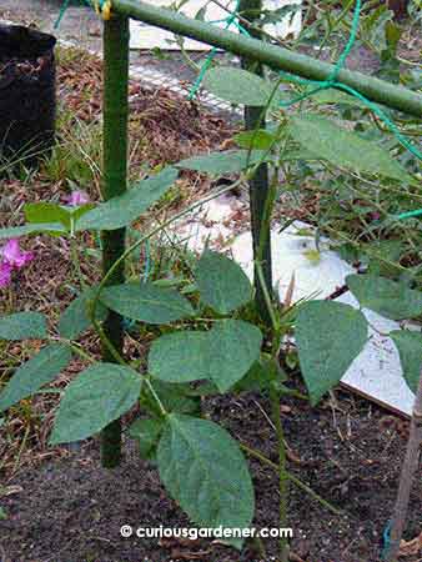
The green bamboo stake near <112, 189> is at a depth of 1.6 m.
